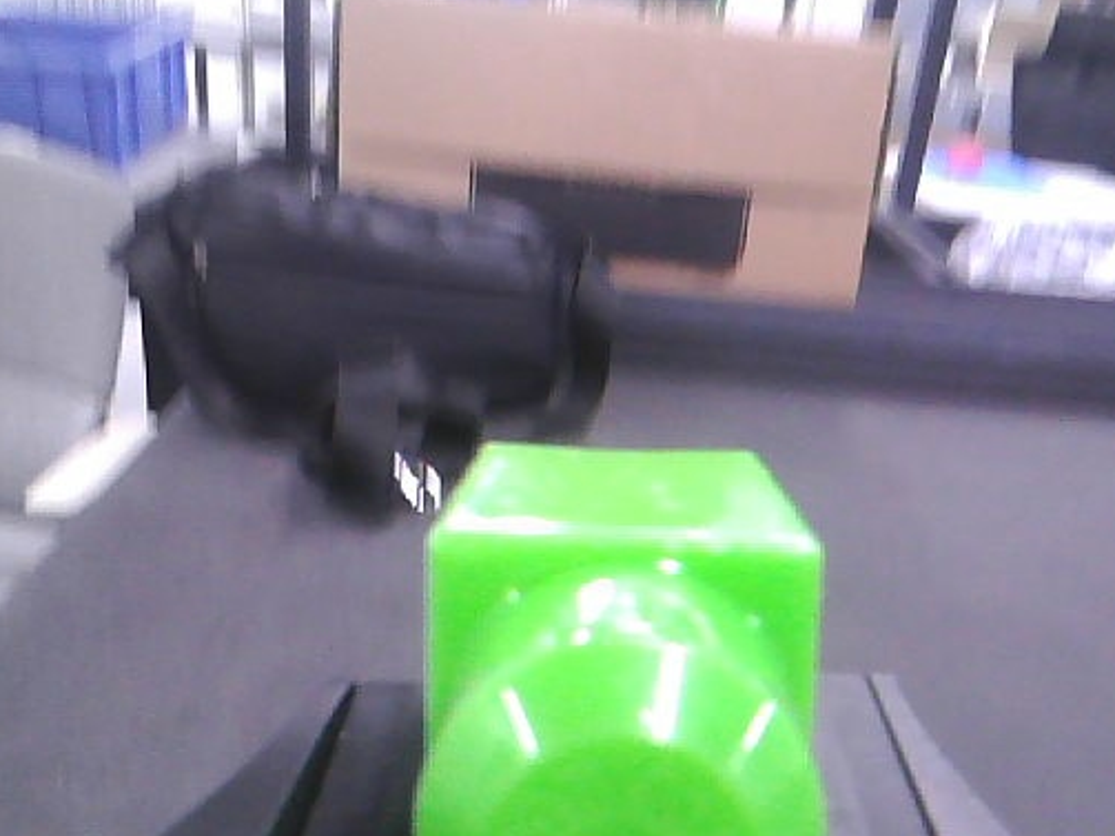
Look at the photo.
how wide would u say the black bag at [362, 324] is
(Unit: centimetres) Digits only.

33.1

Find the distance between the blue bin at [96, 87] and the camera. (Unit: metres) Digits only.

1.373

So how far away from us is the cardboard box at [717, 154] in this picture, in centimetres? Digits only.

91.4

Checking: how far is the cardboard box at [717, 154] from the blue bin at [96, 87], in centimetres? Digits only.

88.1

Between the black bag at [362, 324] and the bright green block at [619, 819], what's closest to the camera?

bright green block

